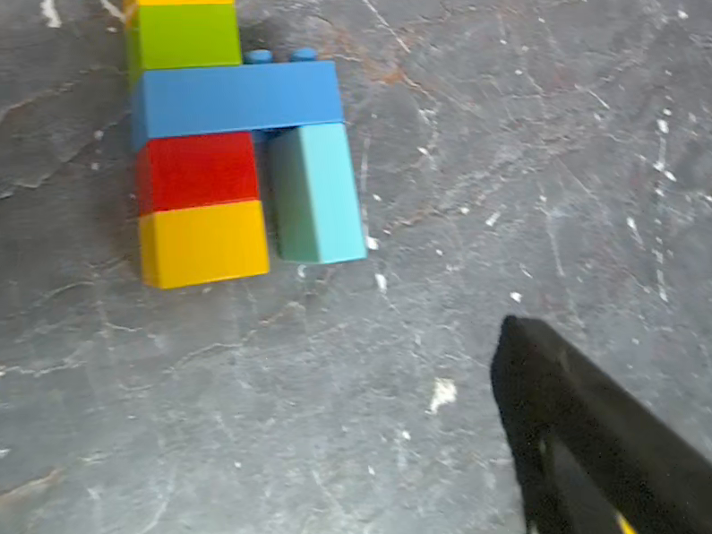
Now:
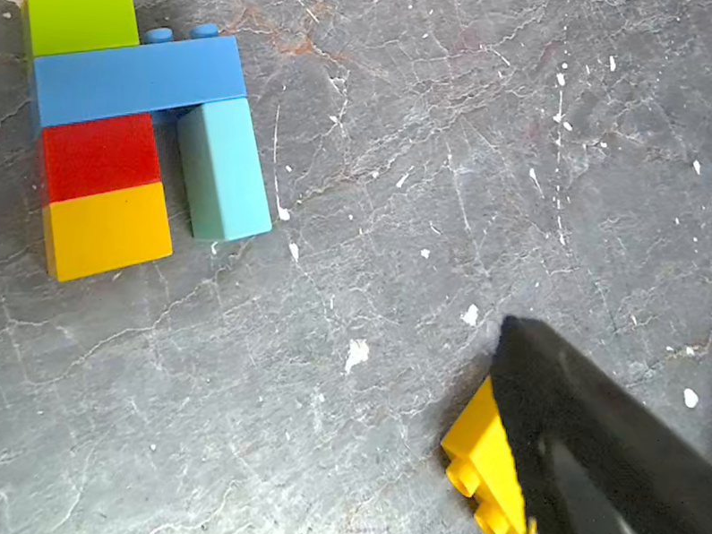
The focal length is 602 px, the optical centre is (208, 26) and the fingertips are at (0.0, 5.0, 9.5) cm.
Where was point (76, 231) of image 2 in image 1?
[177, 241]
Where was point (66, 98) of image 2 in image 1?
[171, 111]
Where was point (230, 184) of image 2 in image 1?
[325, 208]
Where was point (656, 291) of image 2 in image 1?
out of view
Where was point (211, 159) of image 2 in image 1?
[307, 181]
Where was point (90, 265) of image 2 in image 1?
[189, 276]
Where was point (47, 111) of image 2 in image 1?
[154, 123]
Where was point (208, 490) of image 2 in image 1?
[290, 516]
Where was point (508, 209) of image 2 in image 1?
[604, 258]
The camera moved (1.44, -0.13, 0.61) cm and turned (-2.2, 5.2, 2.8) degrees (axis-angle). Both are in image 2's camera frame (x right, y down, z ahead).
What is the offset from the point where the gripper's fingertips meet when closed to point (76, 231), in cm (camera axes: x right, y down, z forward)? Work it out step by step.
Same point in image 1: (177, 241)
Lens distortion: small
With the camera's turn undone = (177, 241) rotated by (2.2, -5.2, -2.8) degrees = (133, 219)
Parallax in x = 133 − 76 = 57 px
Pixels from centre = 133 − 208 = -75 px
Depth = (focal length × move right − pixels from centre × move ahead) / parallax = (602 × 1.44 − (-75) × 0.61) / 57 = (866.88 − (-45.75)) / 57 = 912.63 / 57 = 16.0 cm
Right of the camera ≈ -3.5 cm
Down from the camera ≈ 5.1 cm
Offset = (right, down, depth) − fingertips = (-3.5, 5.1, 16.0) − (0.0, 5.0, 9.5) = (-3.5, 0.1, 6.5) cm
Would the fingertips close on that exact spot? no
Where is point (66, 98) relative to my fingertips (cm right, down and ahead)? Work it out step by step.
Same point in image 1: (171, 111)
Lens distortion: small
With the camera's turn undone = (171, 111) rotated by (2.2, -5.2, -2.8) degrees = (120, 91)
Parallax in x = 120 − 66 = 54 px
Pixels from centre = 120 − 208 = -88 px
Depth = (focal length × move right − pixels from centre × move ahead) / parallax = (602 × 1.44 − (-88) × 0.61) / 54 = (866.88 − (-53.68)) / 54 = 920.56 / 54 = 17.0 cm
Right of the camera = (x − centre x) × depth / focal length = (66 − 208) × 17.0 / 602 = -4.0 cm
Down from the camera = (y − centre y) × depth / focal length = (98 − 26) × 17.0 / 602 = 2.0 cm
Offset = (right, down, depth) − fingertips = (-4.0, 2.0, 17.0) − (0.0, 5.0, 9.5) = (-4.0, -3.0, 7.5) cm
Would the fingertips close on that exact spot? no
